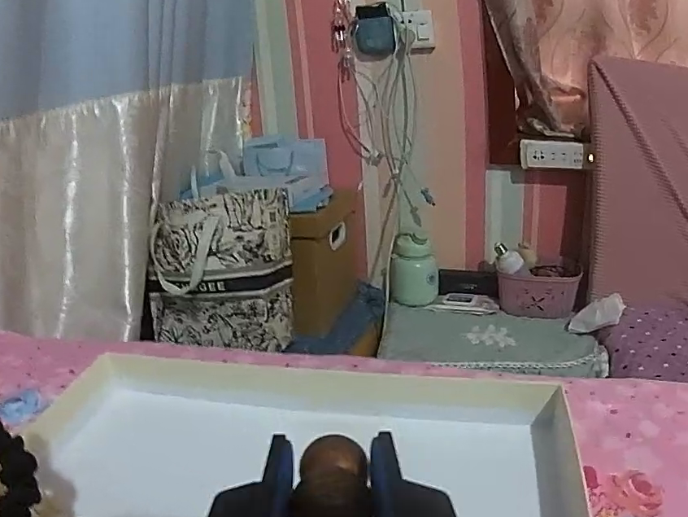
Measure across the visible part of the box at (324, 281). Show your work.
Real size ≈ 27.0 cm
Edge pixels: (323, 208), (326, 333)
Size in the image = √((326 - 323)² + (333 - 208)²) = 125 px
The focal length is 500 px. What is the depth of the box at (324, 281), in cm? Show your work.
Distance = focal length · real size / size in the image = 500 · 27.0 / 125 = 108.0 cm
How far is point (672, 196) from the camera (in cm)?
85.4
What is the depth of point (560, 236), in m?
1.09
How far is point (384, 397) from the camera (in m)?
0.32
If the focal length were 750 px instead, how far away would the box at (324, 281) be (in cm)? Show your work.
Distance = focal length · real size / size in the image = 750 · 27.0 / 125 = 162.0 cm
